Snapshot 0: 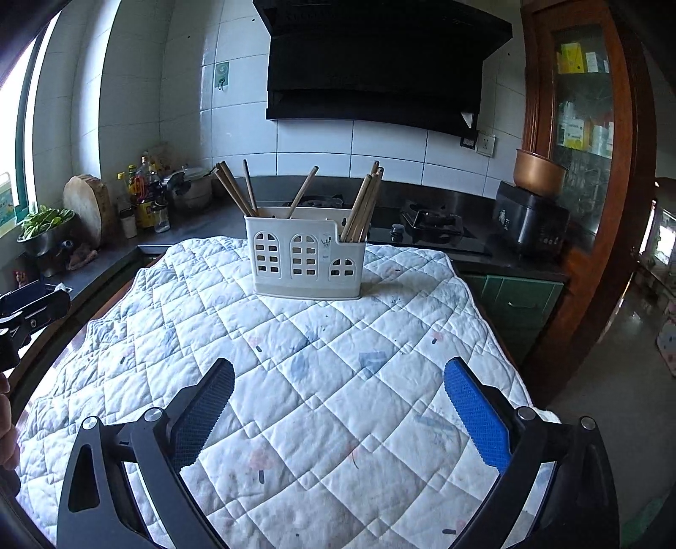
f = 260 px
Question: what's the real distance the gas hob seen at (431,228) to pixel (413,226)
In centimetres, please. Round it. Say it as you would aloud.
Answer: six centimetres

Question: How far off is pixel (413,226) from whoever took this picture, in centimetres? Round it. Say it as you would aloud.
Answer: eighty-seven centimetres

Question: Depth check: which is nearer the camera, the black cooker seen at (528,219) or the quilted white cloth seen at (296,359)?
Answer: the quilted white cloth

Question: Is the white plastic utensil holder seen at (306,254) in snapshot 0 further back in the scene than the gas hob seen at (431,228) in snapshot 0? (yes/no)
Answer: no

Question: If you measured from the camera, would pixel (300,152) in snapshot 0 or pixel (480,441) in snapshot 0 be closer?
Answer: pixel (480,441) in snapshot 0

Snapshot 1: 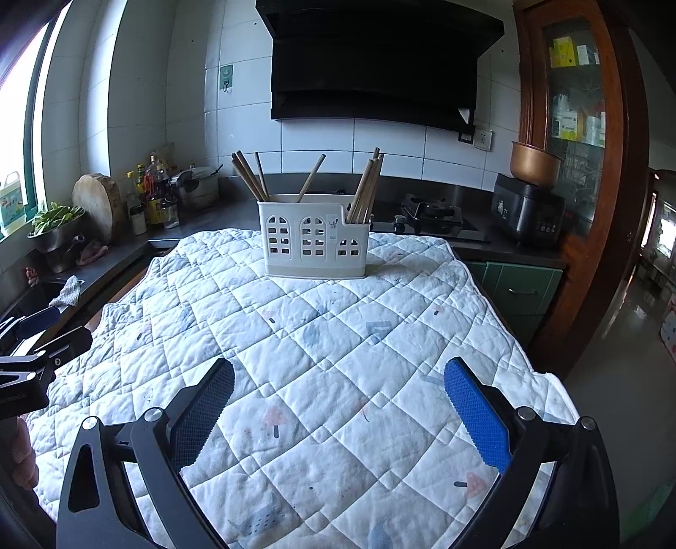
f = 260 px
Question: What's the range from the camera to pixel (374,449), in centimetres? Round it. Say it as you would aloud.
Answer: twenty-one centimetres

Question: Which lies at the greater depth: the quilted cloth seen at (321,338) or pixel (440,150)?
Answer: pixel (440,150)

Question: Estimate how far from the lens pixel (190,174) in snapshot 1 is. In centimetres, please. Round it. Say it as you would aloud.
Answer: eighty-nine centimetres

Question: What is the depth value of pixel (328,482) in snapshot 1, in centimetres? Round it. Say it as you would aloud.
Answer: eighteen centimetres

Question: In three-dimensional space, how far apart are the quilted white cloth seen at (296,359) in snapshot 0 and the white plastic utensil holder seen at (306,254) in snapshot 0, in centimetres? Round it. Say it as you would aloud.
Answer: seventeen centimetres

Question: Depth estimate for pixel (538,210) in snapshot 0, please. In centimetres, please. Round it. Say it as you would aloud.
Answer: sixty-five centimetres

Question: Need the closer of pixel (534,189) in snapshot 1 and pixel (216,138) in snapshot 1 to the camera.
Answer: pixel (534,189) in snapshot 1

